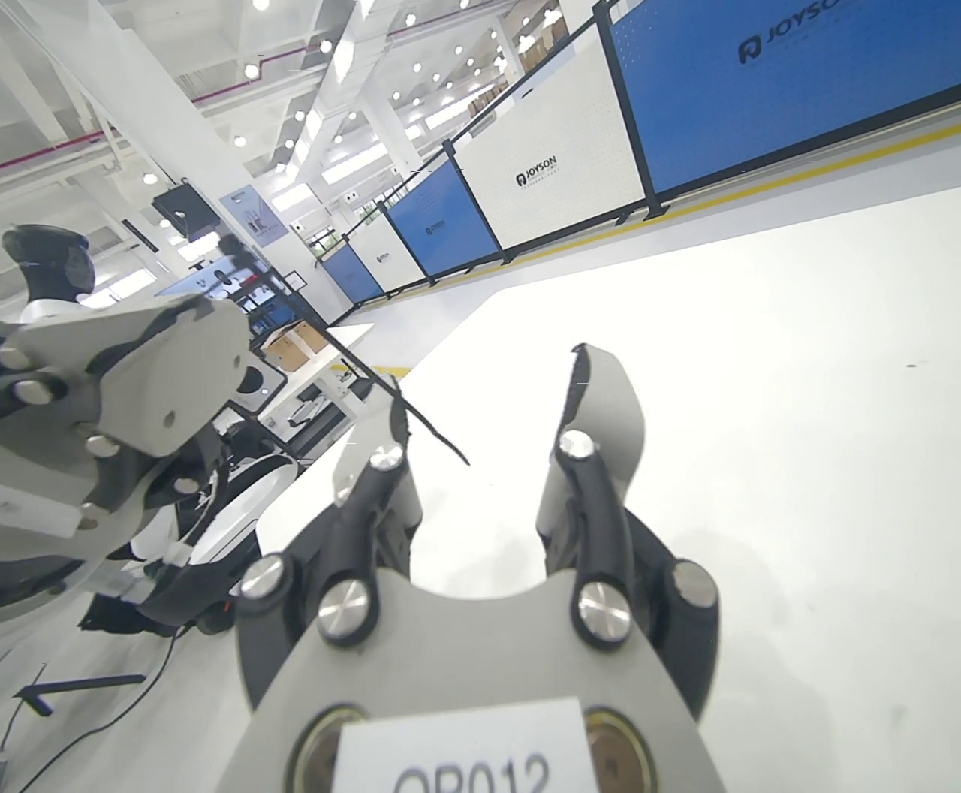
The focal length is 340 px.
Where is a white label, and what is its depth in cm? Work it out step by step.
Location: (457, 743)
Edge pixels: (338, 745), (587, 745)
Span in the image = 587 - 338 = 249 px
Physical span ≈ 3.3 cm
Distance = focal length * physical span / span in the image = 340 * 3.3 / 249 = 4.5 cm
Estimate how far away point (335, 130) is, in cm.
506.0
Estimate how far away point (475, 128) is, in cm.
253.0
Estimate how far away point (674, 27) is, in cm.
156.9
